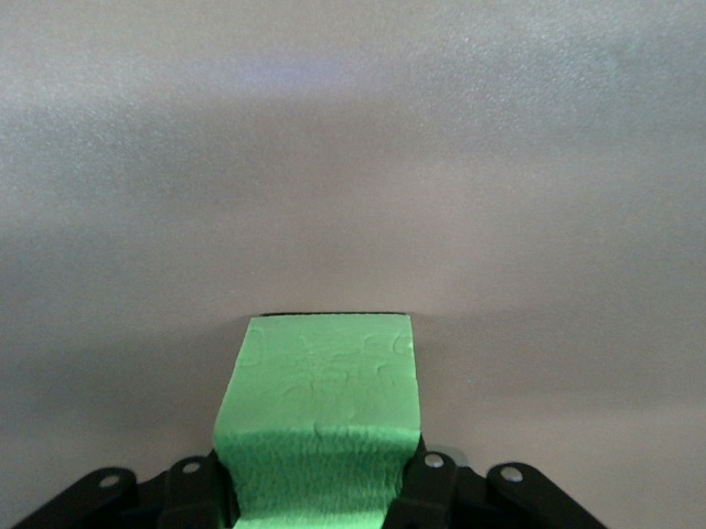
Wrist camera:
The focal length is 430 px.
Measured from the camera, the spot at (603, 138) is 14 cm away.
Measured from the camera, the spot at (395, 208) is 15 cm away.
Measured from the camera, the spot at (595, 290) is 16 cm away.
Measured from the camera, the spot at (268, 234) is 16 cm away.
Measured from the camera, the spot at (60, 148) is 15 cm away.
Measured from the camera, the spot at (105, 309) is 17 cm away.
